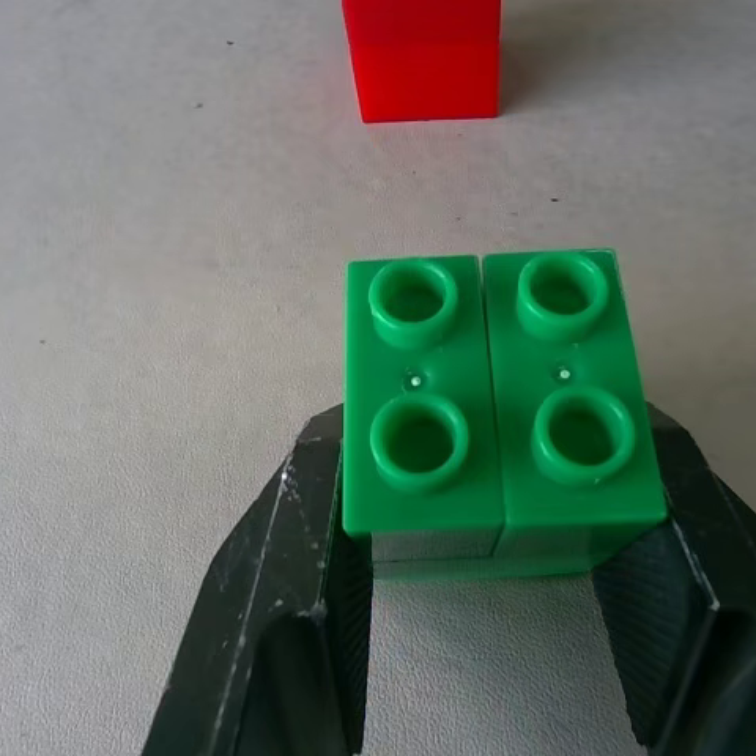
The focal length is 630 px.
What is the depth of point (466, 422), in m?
0.07
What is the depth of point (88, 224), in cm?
14.2
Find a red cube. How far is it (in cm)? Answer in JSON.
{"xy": [421, 60], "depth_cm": 13.8}
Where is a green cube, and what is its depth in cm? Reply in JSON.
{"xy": [504, 411], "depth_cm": 6.9}
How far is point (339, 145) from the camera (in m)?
0.15
